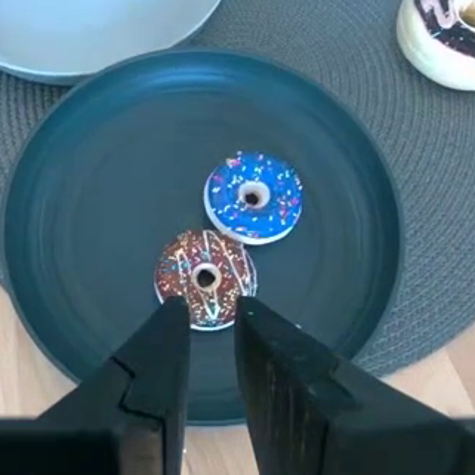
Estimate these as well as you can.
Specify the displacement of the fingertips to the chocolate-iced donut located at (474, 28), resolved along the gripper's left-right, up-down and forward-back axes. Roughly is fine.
16cm right; 8cm up; 20cm forward
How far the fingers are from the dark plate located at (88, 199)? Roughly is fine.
16cm
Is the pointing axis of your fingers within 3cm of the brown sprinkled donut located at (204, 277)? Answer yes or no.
no
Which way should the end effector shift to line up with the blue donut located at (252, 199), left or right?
right
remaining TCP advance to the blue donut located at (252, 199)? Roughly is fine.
14cm
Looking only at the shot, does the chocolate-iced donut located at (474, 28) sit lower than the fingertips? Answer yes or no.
no
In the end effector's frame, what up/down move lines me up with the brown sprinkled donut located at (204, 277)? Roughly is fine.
4cm down
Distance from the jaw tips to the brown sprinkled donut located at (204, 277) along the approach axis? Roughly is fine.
12cm
